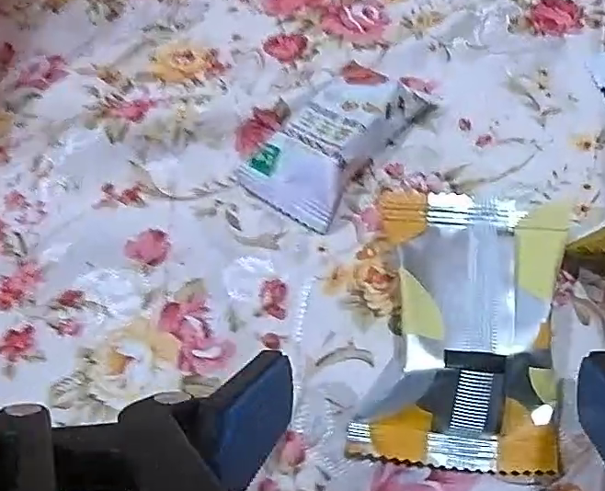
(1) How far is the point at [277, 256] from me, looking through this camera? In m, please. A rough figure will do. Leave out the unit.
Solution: 0.20
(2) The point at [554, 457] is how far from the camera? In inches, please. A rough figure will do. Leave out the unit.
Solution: 6
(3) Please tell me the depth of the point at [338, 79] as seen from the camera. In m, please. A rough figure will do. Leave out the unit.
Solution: 0.22
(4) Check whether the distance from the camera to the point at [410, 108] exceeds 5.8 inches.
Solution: Yes.
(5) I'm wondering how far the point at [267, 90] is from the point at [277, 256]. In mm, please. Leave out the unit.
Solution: 69
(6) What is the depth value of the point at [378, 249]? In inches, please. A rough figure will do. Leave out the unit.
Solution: 8
